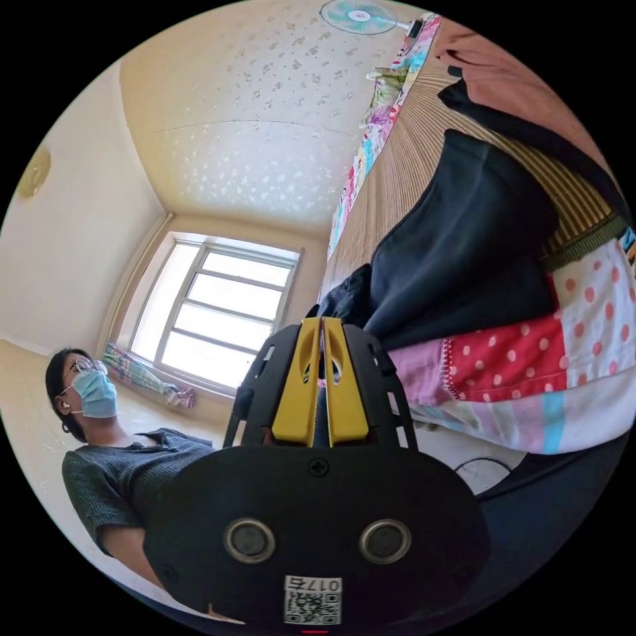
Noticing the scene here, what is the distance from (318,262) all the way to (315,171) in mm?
1064

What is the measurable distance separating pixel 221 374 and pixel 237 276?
4.237 feet

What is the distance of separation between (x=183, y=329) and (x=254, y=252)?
1410mm

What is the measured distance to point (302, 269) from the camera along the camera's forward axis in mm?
2207

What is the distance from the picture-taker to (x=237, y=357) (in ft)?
6.780

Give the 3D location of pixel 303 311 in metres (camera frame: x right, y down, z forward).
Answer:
(-0.170, -0.178, 2.091)

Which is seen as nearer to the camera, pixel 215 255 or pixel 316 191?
pixel 316 191

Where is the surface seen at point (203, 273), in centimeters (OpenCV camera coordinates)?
(-162.7, -74.0, 224.6)

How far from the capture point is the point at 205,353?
2.029 m

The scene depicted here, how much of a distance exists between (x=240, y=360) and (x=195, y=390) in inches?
24.75

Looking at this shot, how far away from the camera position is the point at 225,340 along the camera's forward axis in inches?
82.93

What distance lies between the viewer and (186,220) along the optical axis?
6.863 ft

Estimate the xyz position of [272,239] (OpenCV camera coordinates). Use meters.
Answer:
(-0.609, -1.150, 2.244)

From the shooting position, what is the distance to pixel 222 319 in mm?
2160

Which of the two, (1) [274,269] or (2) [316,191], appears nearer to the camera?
(2) [316,191]

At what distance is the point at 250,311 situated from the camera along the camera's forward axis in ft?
7.312

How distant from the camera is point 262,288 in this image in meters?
2.328

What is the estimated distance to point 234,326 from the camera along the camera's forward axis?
2161 mm

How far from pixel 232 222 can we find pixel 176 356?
6.424 feet

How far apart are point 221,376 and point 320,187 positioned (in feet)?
7.810
